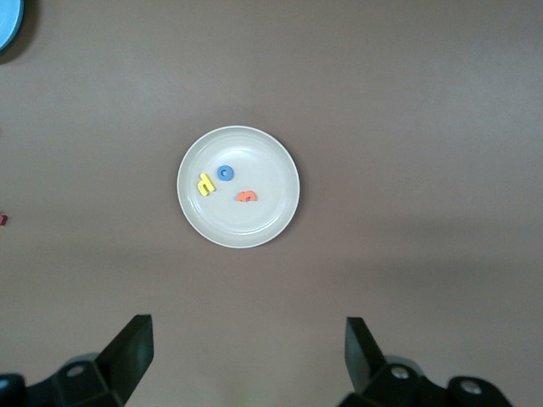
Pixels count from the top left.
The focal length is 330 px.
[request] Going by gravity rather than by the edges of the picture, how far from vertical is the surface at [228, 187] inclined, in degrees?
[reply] approx. 88°
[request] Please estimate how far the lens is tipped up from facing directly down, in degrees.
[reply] approx. 12°
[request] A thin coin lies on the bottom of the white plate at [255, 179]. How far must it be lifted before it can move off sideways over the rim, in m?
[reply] approx. 0.019 m
